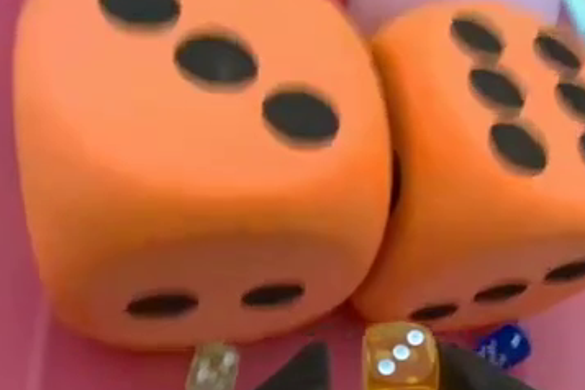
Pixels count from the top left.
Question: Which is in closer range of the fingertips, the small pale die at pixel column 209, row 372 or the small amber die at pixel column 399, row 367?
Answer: The small amber die is closer.

